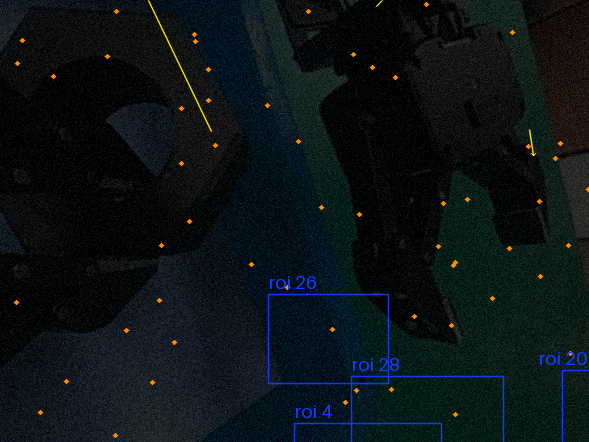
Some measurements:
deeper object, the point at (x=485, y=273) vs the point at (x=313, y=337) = point at (x=485, y=273)
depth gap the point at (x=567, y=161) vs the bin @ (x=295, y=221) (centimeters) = 203.9
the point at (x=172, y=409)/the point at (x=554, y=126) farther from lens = point at (x=554, y=126)
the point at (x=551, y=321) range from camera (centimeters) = 66.4
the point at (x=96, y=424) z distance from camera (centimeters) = 25.3
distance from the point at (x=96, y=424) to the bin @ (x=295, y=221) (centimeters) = 17.8
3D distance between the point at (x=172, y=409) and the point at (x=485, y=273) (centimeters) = 45.8
